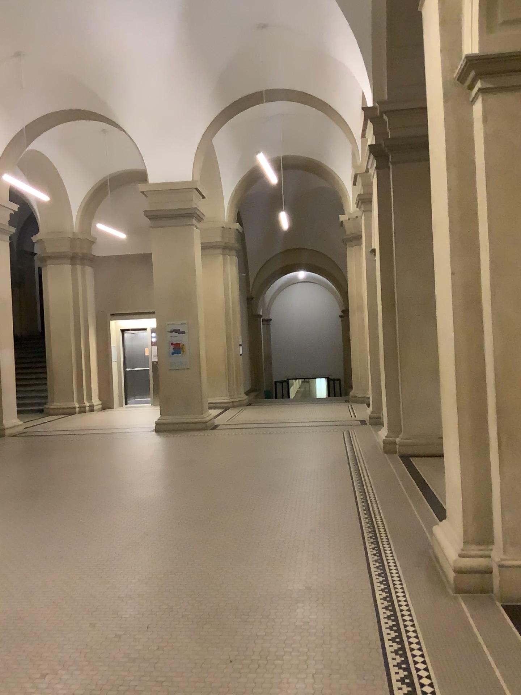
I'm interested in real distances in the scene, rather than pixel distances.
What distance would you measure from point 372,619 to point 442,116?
3.06 metres

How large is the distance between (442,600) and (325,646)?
0.86m

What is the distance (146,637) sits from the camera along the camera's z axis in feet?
10.2

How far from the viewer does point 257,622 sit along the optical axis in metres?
3.23

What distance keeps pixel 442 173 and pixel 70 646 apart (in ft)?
11.5

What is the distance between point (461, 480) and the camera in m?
3.63

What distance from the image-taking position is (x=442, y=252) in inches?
145

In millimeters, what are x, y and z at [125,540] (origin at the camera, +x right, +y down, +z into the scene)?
(-1088, 1619, 4656)

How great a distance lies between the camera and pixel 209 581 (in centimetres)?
381

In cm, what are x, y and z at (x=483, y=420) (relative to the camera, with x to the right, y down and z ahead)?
(140, 51, 360)

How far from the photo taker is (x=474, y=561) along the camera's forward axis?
11.6 feet

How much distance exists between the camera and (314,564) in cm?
399

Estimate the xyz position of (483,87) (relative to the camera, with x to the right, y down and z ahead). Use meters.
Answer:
(1.34, -1.51, 3.44)

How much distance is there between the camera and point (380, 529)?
4.57 meters

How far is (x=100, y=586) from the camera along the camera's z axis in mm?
3795
